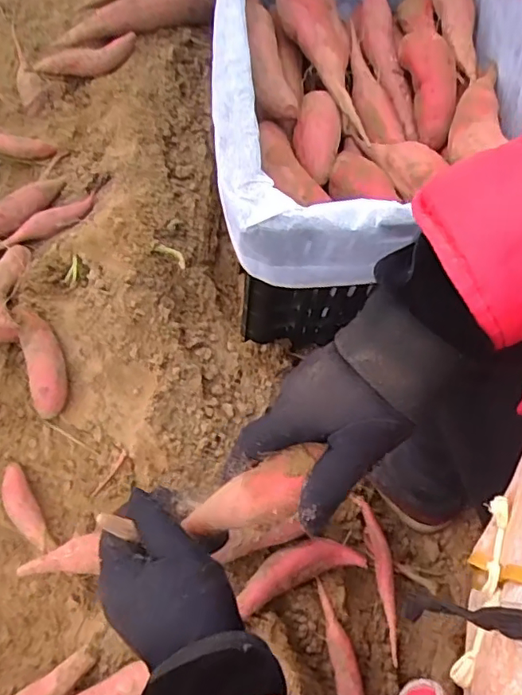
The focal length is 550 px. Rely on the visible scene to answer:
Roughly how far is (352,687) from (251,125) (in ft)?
1.755

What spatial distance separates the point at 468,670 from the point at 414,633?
39.9 cm

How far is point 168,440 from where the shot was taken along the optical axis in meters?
0.578

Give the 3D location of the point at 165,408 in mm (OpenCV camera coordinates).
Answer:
(-103, 66, 594)

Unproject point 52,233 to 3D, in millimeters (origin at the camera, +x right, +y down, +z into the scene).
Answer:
(-257, -140, 677)

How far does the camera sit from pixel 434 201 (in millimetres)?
299

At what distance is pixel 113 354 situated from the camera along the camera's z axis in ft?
2.037

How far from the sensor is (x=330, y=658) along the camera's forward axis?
54.6 centimetres

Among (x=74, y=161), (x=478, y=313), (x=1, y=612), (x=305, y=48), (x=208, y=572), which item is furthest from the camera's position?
(x=74, y=161)

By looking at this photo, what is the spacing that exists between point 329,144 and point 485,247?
38.3cm

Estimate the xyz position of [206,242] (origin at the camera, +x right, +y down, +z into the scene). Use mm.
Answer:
(-70, -134, 707)

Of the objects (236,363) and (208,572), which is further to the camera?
(236,363)

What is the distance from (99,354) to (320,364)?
383mm

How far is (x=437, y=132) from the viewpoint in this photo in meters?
0.617

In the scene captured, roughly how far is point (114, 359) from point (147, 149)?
28.6cm

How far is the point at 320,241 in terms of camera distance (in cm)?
46.7

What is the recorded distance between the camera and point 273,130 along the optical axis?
61.0 cm

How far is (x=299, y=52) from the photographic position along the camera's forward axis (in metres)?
0.662

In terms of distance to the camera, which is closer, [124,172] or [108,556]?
[108,556]

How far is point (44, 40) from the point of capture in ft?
2.710

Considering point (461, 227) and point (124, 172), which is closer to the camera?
point (461, 227)

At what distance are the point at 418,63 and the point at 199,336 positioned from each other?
0.408 metres

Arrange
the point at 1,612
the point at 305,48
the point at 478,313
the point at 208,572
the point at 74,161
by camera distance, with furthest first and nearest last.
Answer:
the point at 74,161
the point at 305,48
the point at 1,612
the point at 208,572
the point at 478,313
